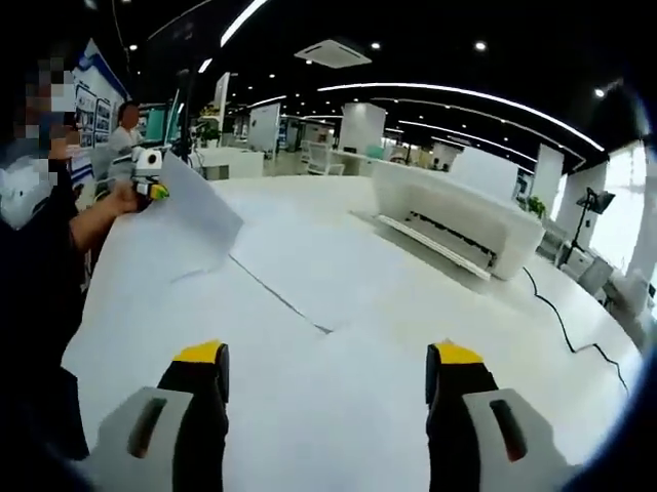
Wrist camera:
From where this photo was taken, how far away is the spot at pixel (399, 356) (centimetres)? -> About 18.7 centimetres.
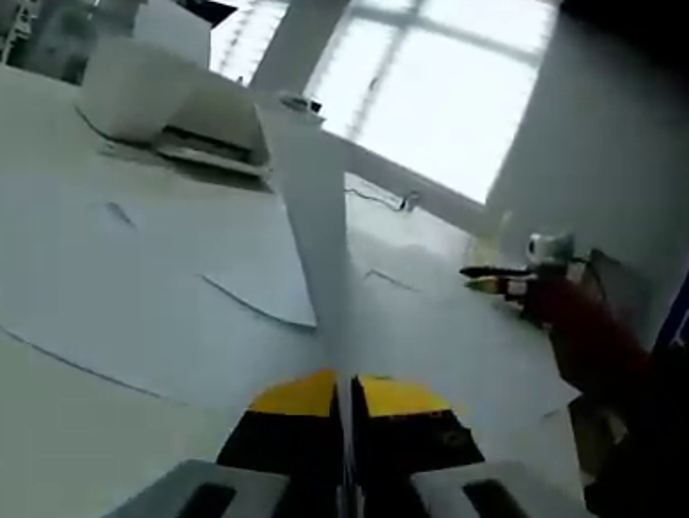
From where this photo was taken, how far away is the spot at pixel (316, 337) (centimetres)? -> About 25.5 centimetres.
